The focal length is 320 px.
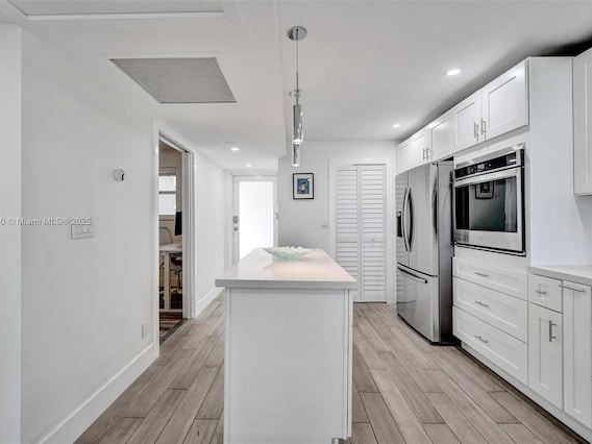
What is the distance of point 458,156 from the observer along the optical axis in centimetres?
286

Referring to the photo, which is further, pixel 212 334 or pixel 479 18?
pixel 212 334

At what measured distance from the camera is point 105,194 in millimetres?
2013

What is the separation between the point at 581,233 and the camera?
2069mm

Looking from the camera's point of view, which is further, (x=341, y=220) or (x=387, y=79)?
(x=341, y=220)

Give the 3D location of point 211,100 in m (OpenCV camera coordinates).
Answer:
(-0.62, -0.88, 2.30)

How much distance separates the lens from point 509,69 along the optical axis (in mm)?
2377

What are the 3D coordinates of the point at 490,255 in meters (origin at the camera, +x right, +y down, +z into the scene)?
(1.48, 0.26, 2.46)

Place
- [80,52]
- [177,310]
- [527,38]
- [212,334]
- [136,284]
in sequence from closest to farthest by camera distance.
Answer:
[80,52], [527,38], [136,284], [212,334], [177,310]

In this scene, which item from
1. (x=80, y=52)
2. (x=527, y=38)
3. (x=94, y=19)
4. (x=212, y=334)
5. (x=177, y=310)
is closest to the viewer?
(x=94, y=19)

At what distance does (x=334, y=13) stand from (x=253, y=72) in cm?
53

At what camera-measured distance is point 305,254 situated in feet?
8.69

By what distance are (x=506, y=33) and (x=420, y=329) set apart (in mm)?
2598

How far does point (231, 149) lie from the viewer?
397 centimetres

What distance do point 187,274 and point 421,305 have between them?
104 inches

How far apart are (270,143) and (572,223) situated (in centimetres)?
275

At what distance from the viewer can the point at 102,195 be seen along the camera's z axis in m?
1.98

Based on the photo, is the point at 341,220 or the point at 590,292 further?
the point at 341,220

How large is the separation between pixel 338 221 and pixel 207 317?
2134mm

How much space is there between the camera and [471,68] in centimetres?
235

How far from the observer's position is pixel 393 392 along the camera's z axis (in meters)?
2.20

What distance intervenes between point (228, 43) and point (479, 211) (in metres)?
2.22

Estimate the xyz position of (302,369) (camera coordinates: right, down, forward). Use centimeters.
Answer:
(3, 73, 159)
